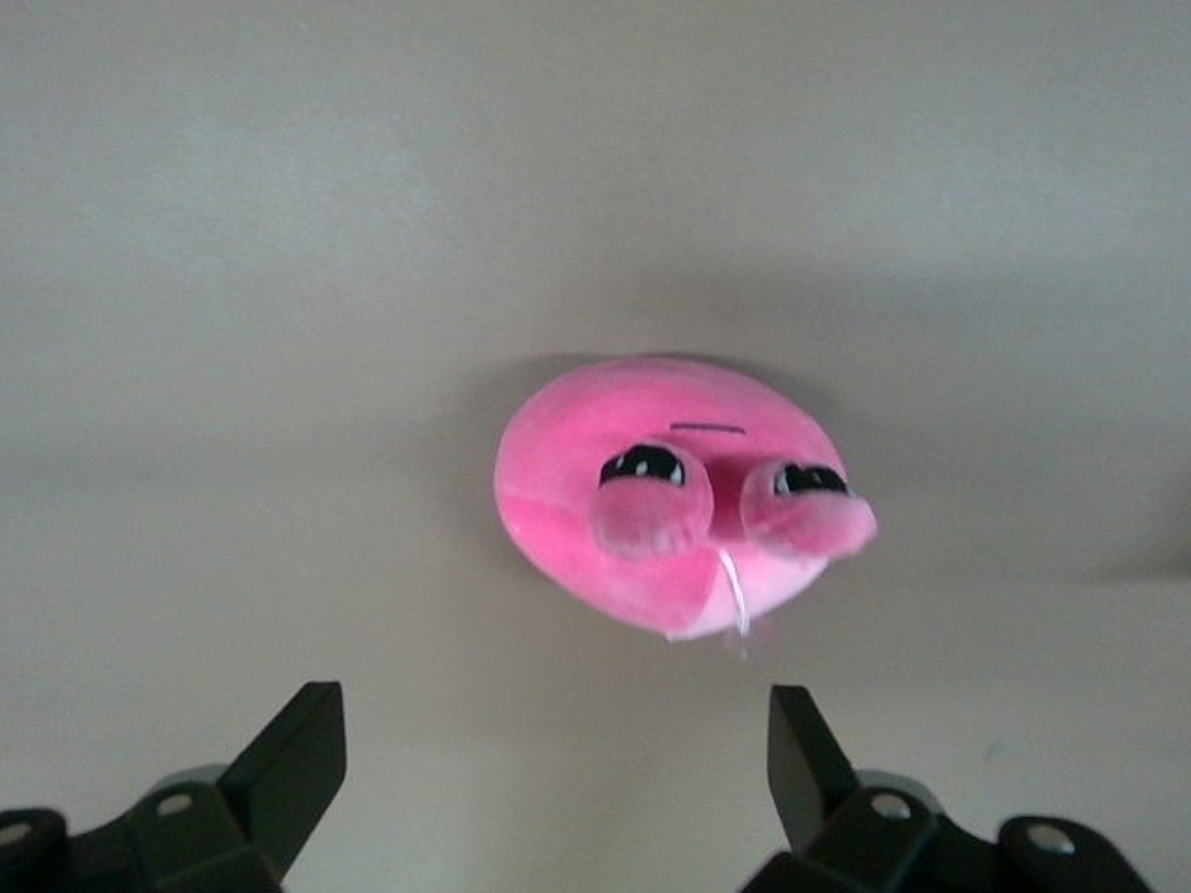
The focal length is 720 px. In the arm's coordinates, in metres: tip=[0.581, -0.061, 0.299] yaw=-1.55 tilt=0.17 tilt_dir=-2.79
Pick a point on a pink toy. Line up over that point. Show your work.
Pink toy: pixel (667, 488)
Spot straight below the gripper: (557, 490)
Gap right in the picture ≈ 0.043 m
Gap up in the picture ≈ 0.019 m
Picture right, in the arm's axes = (cos(yaw), sin(yaw)) = (cos(-1.55), sin(-1.55)) = (0.021, -1.000)
Picture up, in the arm's axes = (-sin(yaw), cos(yaw)) = (1.000, 0.021)
Move = gap right · picture right + gap up · picture up = 0.043 · (0.021, -1.000) + 0.019 · (1.000, 0.021) = (0.020, -0.043) m
Goal = tip + move = (0.581, -0.061) + (0.020, -0.043) = (0.601, -0.104) m
Length of the move = √(0.020² + (-0.043)²) = 0.047 m
Lined up before moving (within 0.02 m)? 0.047 ≥ 0.02, so no
